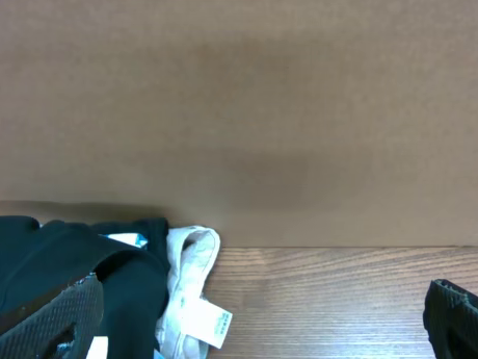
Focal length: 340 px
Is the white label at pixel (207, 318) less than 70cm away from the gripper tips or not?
Yep
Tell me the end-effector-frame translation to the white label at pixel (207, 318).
6.2cm left, 22.9cm down and 18.6cm forward
